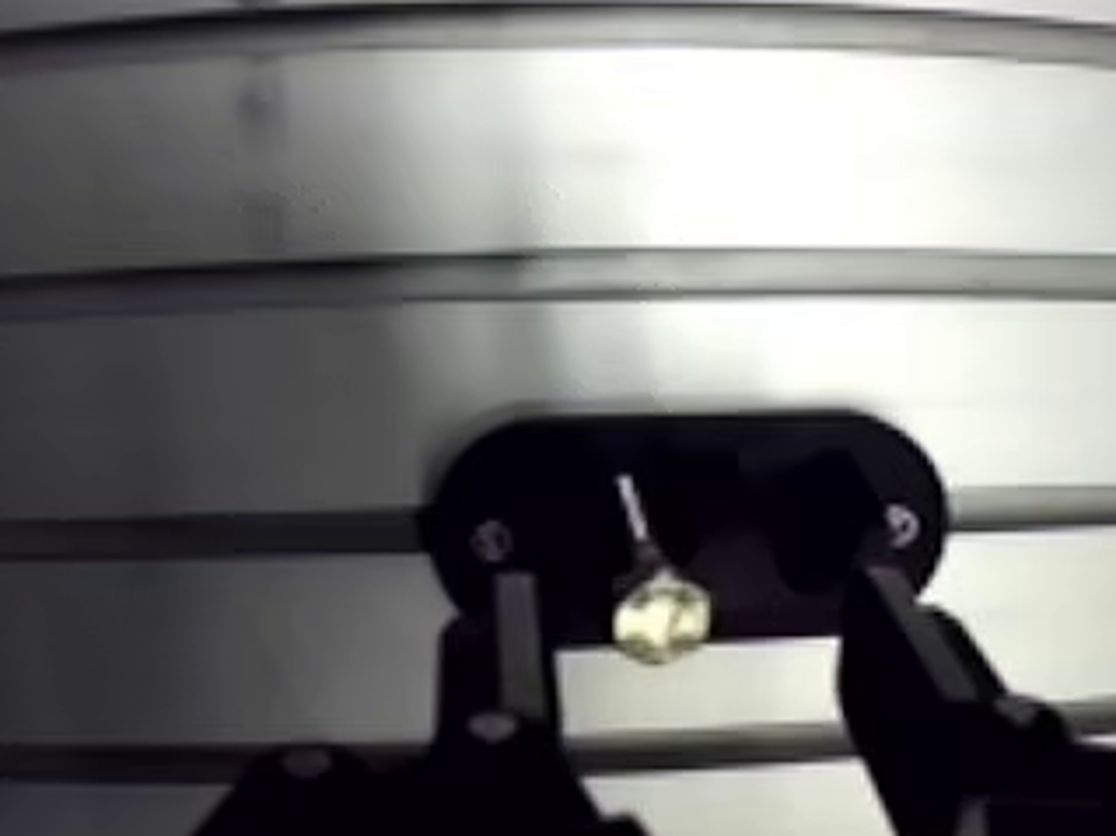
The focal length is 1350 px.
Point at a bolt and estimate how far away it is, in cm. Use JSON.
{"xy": [652, 599], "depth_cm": 21.8}
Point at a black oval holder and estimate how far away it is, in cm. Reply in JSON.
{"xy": [774, 487], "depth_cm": 24.7}
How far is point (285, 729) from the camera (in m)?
0.28
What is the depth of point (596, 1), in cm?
24.8
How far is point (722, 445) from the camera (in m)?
0.26
